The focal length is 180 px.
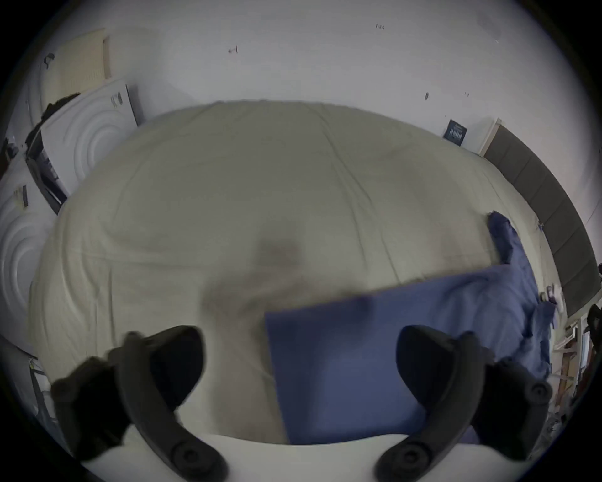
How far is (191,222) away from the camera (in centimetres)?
20.0

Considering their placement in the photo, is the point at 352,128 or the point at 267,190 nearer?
the point at 267,190

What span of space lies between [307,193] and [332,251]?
94mm

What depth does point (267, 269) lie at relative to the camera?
174 mm

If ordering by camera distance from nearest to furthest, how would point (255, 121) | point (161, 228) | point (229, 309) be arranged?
point (229, 309), point (161, 228), point (255, 121)

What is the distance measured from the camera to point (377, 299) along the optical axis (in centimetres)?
16.2

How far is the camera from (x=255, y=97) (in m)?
0.645

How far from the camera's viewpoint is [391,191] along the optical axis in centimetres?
25.8

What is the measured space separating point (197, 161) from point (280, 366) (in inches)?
14.01

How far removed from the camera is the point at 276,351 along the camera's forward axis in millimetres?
133

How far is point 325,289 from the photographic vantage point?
166 mm

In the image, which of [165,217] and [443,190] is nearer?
[165,217]

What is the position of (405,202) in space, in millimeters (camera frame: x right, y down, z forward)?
(165, -61, 246)

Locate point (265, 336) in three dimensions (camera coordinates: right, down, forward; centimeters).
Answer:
(-3.1, 8.2, 13.9)

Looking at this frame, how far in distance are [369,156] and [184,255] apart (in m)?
0.366

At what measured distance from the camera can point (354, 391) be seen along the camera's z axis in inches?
4.57

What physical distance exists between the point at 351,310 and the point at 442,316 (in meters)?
0.122

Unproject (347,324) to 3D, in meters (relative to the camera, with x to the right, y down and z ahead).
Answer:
(0.042, 0.075, 0.148)

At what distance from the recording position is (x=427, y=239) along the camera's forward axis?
0.209 meters

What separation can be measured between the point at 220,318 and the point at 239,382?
0.200ft

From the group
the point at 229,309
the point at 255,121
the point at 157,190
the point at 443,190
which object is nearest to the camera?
the point at 229,309

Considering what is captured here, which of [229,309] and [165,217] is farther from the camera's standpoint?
[165,217]

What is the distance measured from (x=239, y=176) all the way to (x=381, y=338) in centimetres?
28.3
